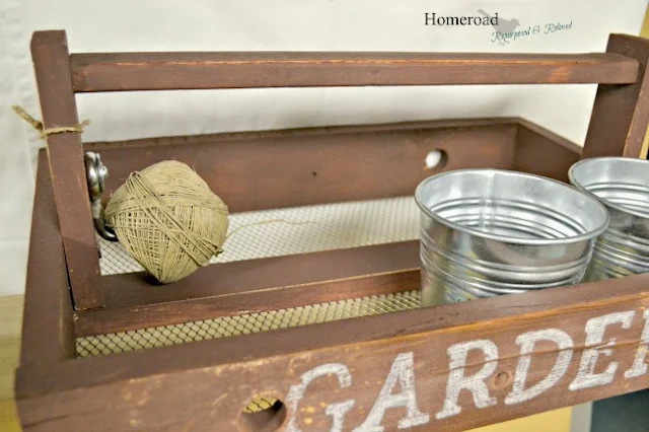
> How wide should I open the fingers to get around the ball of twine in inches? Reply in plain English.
That'd be about 3.0 inches.
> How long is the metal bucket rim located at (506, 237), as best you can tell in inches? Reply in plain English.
It measures roughly 4.6 inches.
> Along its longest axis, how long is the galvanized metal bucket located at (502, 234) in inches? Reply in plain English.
around 4.7 inches
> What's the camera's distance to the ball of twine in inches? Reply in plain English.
Around 24.7 inches.
